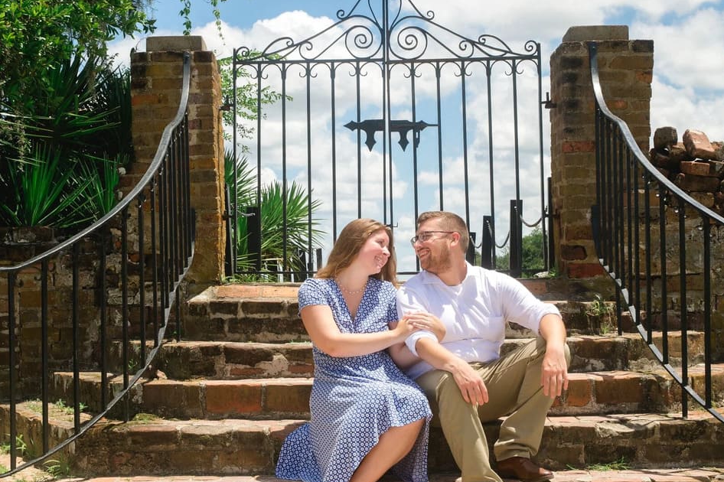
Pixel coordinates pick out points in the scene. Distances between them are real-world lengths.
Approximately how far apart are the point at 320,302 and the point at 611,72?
279 cm

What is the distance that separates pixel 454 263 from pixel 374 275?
1.16ft

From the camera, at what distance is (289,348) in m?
4.19

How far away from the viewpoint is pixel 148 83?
515cm

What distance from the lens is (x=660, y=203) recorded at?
3876 millimetres

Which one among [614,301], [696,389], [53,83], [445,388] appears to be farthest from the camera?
[53,83]

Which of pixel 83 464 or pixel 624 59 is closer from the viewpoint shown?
pixel 83 464

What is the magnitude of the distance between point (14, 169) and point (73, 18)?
176 cm

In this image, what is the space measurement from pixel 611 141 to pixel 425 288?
184 cm

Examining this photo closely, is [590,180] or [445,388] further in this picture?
[590,180]

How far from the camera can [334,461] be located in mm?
3050

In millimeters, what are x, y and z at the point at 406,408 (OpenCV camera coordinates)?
(171, 639, 3083)

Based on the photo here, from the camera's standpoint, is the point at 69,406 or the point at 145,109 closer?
the point at 69,406

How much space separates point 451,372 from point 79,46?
4.48 metres

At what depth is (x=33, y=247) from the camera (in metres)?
5.34

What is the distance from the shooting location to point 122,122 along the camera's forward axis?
7.83 m

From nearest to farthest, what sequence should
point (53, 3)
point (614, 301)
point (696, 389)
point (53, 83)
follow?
point (696, 389), point (614, 301), point (53, 3), point (53, 83)

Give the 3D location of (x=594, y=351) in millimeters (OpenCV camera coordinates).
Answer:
(1188, 566, 4111)

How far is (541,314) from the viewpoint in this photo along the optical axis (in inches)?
130

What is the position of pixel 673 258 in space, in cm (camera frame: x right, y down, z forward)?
(190, 11, 489)

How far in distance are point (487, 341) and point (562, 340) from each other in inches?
15.0

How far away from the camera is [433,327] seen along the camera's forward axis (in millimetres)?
3233

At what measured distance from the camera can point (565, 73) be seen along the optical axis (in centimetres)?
507
